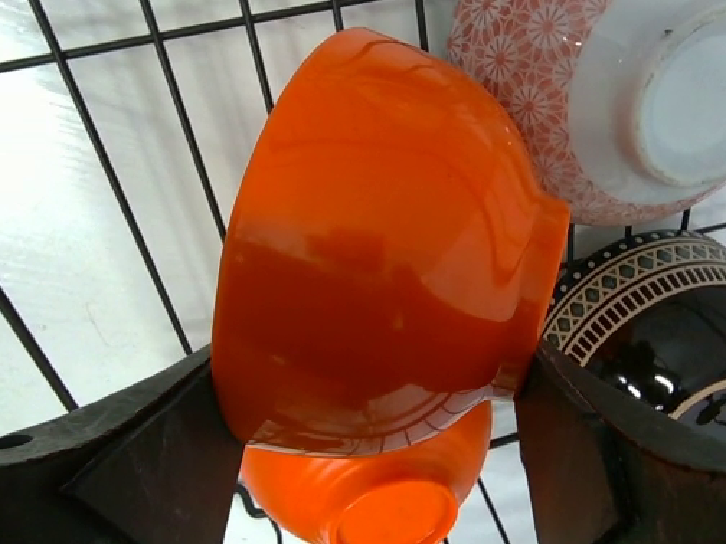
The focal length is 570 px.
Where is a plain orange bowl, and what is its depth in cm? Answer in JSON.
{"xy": [396, 236], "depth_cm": 9.8}
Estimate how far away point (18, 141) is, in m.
0.186
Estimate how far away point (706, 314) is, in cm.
21.1
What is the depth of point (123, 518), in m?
0.078
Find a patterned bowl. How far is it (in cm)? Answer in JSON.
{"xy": [659, 313], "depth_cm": 21.3}
